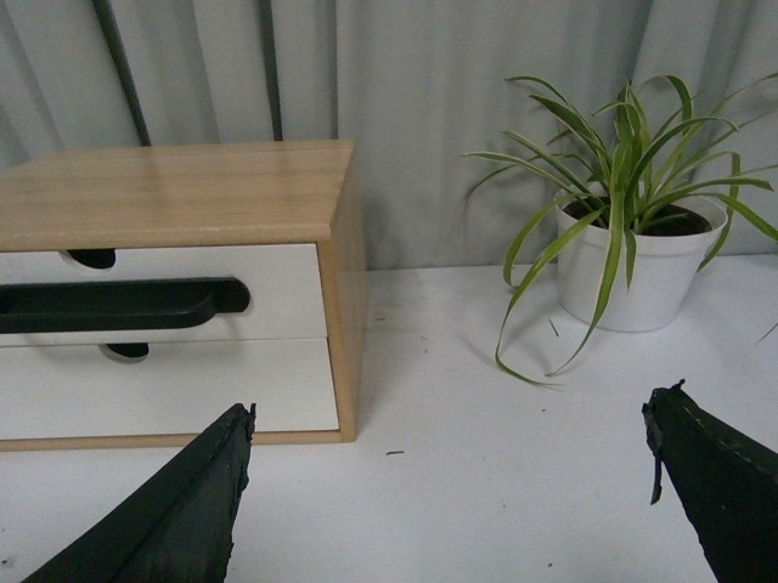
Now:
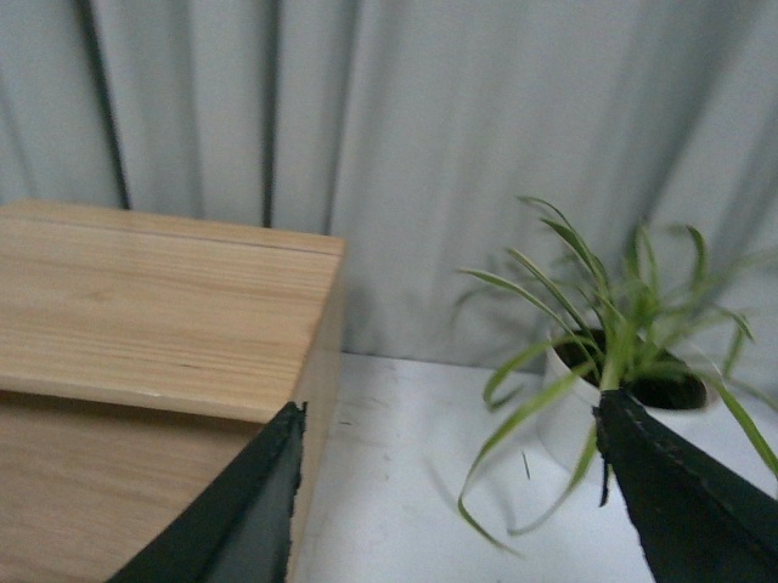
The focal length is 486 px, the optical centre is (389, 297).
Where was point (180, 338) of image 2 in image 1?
[224, 202]
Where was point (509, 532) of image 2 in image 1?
[547, 375]
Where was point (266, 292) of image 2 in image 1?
[291, 173]
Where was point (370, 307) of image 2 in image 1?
[385, 217]
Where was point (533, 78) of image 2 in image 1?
out of view
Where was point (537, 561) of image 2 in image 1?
[576, 392]
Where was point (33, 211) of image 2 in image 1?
[69, 159]
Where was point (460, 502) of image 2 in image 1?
[497, 359]
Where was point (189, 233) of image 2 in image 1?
[211, 154]
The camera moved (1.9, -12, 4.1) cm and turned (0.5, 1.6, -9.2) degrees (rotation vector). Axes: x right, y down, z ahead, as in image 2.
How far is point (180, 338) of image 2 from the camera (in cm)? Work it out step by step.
Match in image 1: (224, 202)
Lens distortion: small
With the camera's turn undone = (224, 202) rotated by (-0.5, -1.6, 9.2) degrees = (226, 179)
Parallax in y = 179 − 338 = -159 px
Pixels from centre = 179 − 297 = -118 px
Depth = (focal length × move down − pixels from centre × move ahead) / parallax = (486 × (-12) − (-118) × 4.1) / (-159) = (-5832 − (-483.8)) / (-159) = -5348.2 / (-159) = 33.6 cm
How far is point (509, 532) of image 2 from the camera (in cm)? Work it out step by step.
Match in image 1: (547, 375)
Lens distortion: small
With the camera's turn undone = (547, 375) rotated by (-0.5, -1.6, 9.2) degrees = (518, 402)
Parallax in y = 402 − 532 = -130 px
Pixels from centre = 402 − 297 = 105 px
Depth = (focal length × move down − pixels from centre × move ahead) / parallax = (486 × (-12) − 105 × 4.1) / (-130) = (-5832 − 430.5) / (-130) = -6262.5 / (-130) = 48.2 cm
